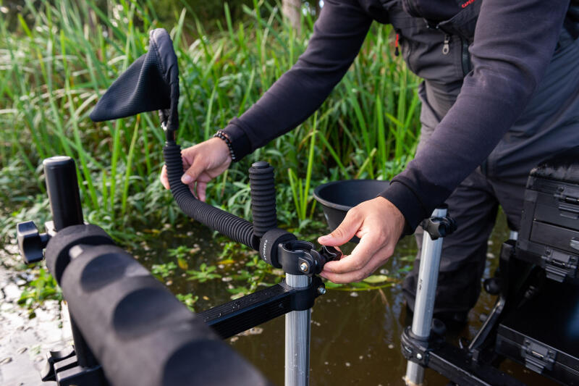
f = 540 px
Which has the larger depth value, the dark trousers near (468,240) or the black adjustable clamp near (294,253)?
The dark trousers.
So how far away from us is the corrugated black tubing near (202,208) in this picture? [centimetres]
76.0 centimeters.
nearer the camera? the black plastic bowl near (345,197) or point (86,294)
Point (86,294).
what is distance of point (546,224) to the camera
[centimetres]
90.3 centimeters.
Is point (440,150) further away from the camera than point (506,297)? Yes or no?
No.
